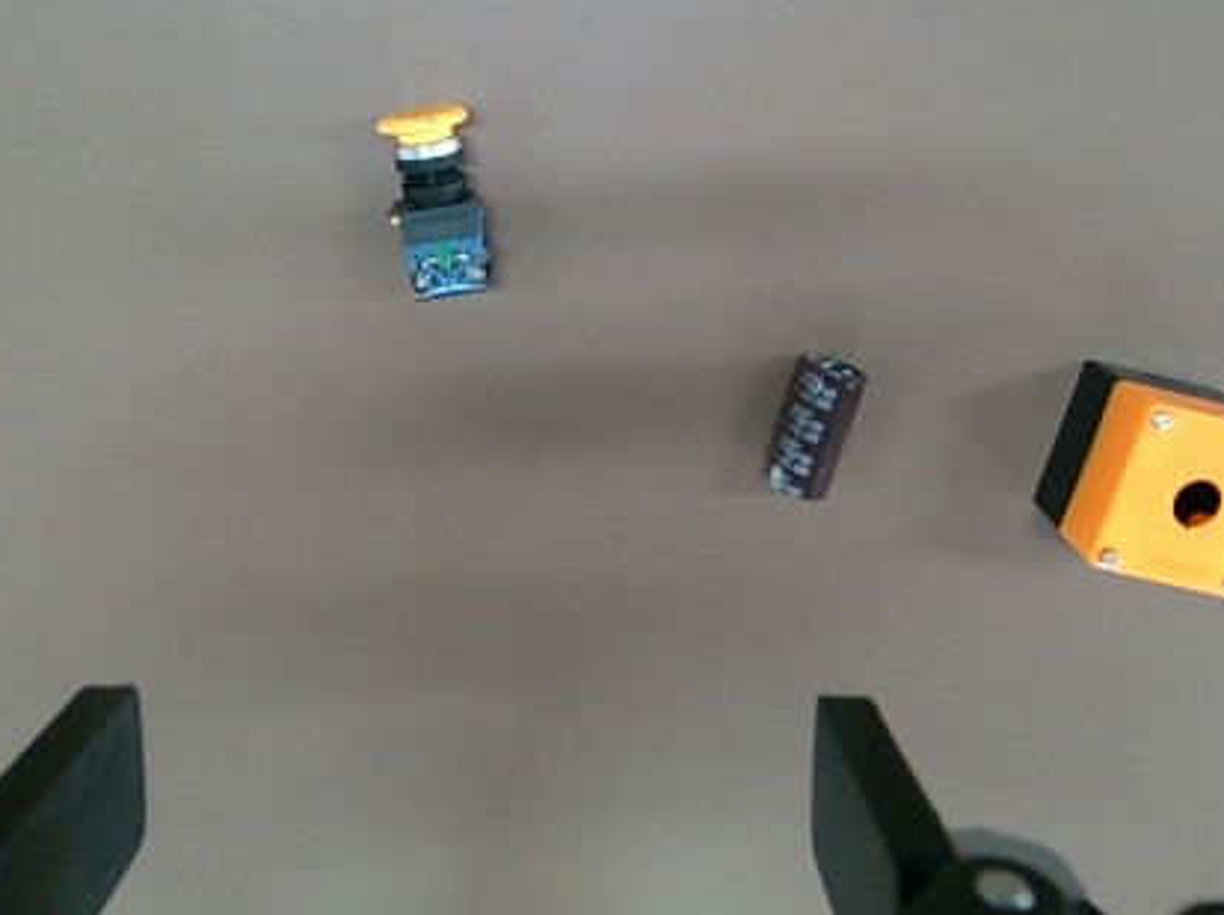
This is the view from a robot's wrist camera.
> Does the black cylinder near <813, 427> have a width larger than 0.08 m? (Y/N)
N
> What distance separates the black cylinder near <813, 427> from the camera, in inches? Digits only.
20.3
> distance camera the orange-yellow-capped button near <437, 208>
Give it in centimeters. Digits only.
49.0
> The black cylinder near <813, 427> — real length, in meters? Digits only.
0.065
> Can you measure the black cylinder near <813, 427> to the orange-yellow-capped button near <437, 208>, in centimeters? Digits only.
19.4
